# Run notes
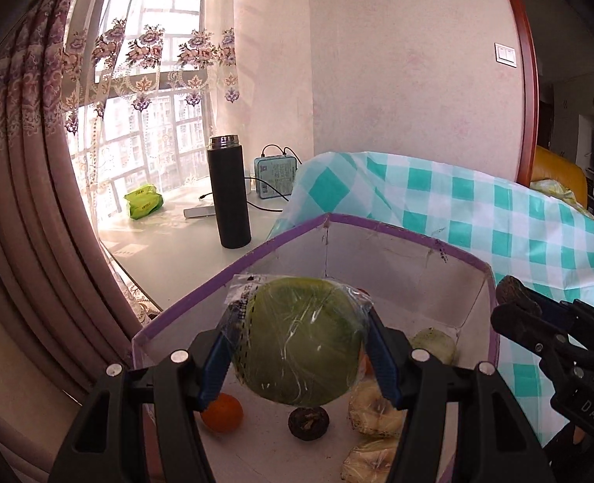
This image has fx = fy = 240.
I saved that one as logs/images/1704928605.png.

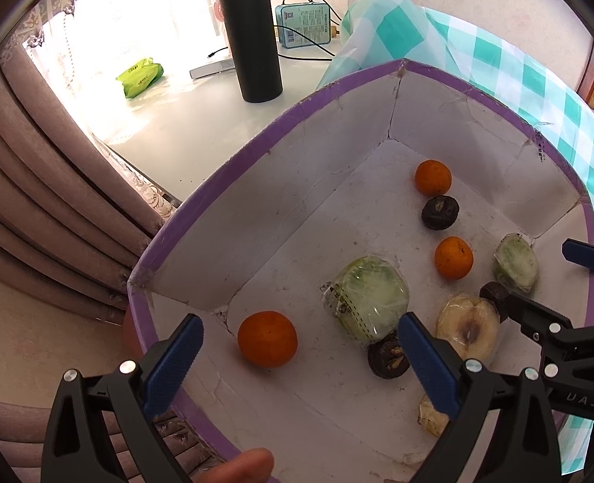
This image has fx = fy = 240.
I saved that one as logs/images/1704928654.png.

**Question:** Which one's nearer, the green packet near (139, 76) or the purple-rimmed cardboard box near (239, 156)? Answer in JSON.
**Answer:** {"result": "purple-rimmed cardboard box"}

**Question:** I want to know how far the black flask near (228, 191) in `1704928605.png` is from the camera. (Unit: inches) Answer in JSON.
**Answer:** {"result_in": 16.4}

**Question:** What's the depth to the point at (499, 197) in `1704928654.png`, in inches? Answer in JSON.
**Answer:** {"result_in": 8.1}

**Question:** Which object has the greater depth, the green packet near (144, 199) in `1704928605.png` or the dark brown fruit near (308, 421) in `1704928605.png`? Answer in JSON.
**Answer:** {"result": "green packet"}

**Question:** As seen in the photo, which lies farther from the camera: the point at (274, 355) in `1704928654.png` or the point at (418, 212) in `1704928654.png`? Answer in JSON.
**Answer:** {"result": "point at (418, 212) in `1704928654.png`"}

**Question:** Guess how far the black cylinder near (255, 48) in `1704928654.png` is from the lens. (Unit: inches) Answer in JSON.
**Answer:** {"result_in": 9.4}

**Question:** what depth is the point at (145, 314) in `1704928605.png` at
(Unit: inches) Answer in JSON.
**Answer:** {"result_in": 31.2}

